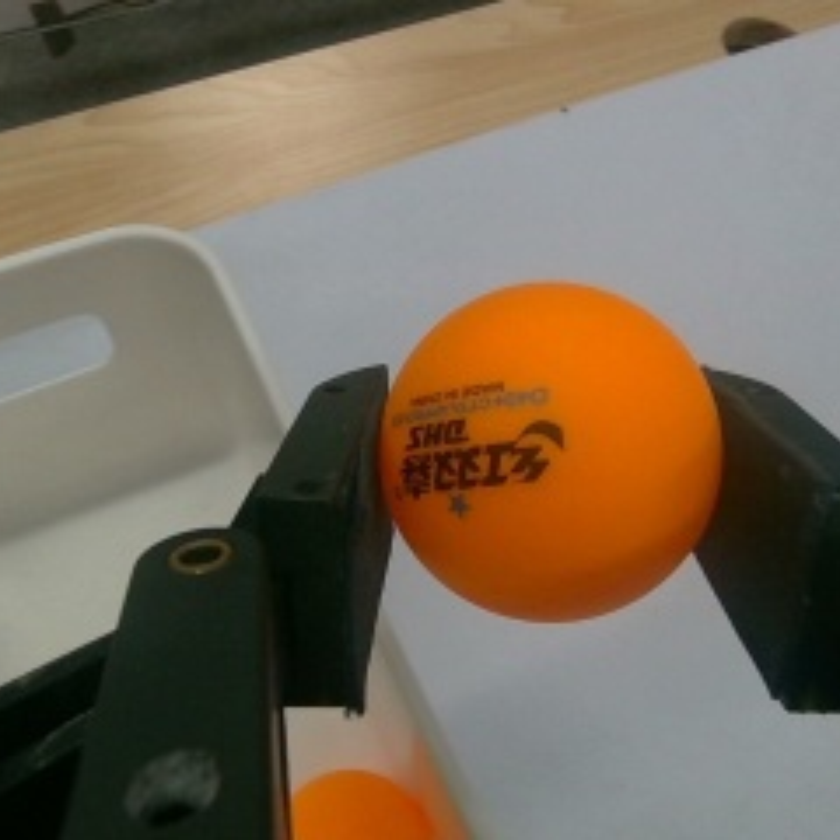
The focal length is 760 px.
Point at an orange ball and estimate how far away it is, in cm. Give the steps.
Position in the image: (551, 418)
Edge pixels: (431, 571), (668, 333)
Apparent size = sqrt((668 - 431)^2 + (571 - 333)^2) = 336 px
True size: about 3.9 cm
Depth = focal length * true size / apparent size = 760 * 3.9 / 336 = 8.8 cm
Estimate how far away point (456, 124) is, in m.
0.36
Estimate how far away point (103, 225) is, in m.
0.32
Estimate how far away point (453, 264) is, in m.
0.30
